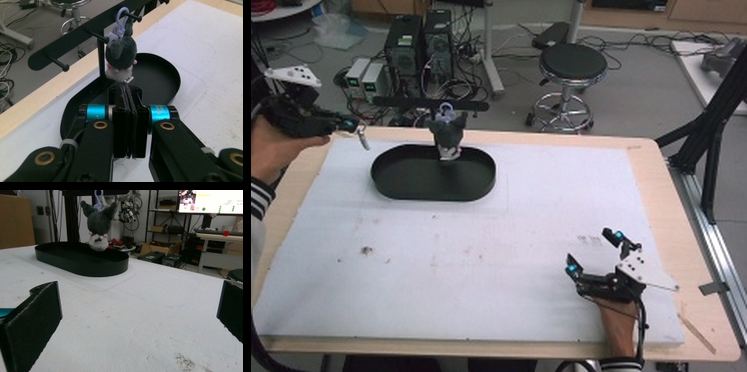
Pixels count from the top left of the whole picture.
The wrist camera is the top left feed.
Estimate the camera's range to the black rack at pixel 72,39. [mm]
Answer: 215 millimetres
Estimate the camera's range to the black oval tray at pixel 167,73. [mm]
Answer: 418 millimetres
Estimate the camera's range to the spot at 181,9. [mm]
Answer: 589 millimetres
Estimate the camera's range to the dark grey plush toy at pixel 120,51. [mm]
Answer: 271 millimetres
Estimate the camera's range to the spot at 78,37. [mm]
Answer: 221 millimetres
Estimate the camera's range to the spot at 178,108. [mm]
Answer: 368 millimetres
